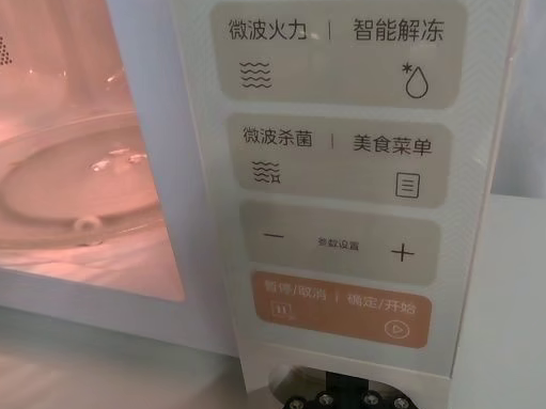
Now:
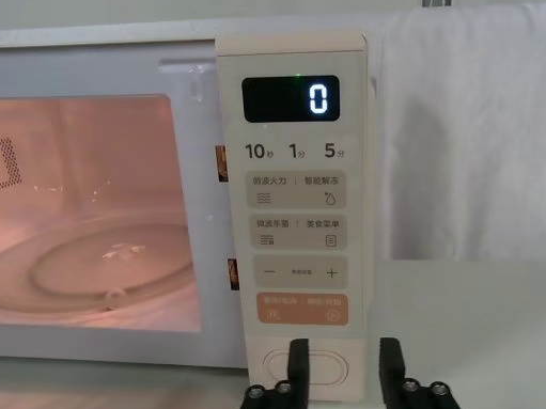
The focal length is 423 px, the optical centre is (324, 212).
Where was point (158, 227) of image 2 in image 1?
hidden
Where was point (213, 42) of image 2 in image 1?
out of view
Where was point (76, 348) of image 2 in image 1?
[26, 299]
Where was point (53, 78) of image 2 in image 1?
out of view
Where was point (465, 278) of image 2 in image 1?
out of view
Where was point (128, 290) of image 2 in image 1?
[106, 220]
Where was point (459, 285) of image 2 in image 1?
out of view
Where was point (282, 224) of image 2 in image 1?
[299, 141]
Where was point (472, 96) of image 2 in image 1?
out of view
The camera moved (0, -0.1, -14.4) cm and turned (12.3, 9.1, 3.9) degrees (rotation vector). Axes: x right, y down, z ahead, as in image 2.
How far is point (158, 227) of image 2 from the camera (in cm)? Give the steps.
Match in image 1: hidden, so can't triangulate
Estimated depth ≈ 50.6 cm
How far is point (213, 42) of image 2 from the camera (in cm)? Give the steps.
Match in image 1: out of view, so can't triangulate
Estimated depth ≈ 22.5 cm
